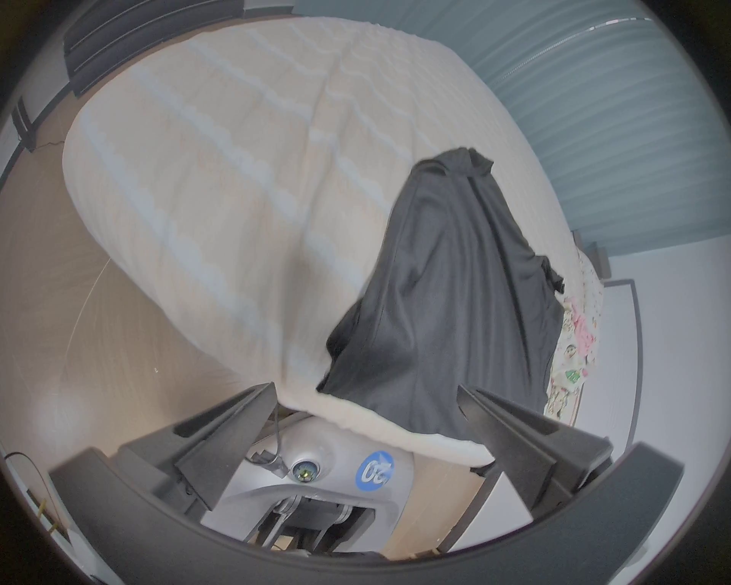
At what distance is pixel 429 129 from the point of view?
23.2 centimetres

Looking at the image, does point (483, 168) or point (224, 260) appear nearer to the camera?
point (224, 260)

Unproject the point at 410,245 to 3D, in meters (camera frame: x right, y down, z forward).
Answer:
(0.042, -0.043, 0.177)

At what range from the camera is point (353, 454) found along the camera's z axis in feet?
1.000

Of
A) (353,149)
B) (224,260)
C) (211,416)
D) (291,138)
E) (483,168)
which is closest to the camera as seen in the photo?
(211,416)

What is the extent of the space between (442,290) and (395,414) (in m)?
0.127

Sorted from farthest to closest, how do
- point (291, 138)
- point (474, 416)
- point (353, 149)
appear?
point (353, 149), point (291, 138), point (474, 416)

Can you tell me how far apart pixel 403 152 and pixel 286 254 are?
0.177 m

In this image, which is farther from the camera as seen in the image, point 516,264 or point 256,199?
point 516,264

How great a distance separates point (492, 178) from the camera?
28.5cm

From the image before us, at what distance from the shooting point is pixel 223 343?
110 mm

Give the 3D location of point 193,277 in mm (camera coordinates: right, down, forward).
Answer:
(-108, -9, 100)

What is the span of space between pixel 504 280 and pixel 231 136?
36.9 cm

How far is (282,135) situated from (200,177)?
0.245ft

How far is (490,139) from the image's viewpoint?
359mm

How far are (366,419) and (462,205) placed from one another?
0.265 metres

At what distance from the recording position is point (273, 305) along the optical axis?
122 mm

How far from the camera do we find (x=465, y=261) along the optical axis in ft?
0.708

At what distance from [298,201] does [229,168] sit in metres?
0.058

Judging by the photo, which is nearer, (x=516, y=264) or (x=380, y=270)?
(x=380, y=270)

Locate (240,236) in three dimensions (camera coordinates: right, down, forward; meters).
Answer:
(-0.081, -0.036, 0.114)

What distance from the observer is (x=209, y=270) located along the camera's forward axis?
10.5cm

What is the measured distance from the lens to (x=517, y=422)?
49 mm
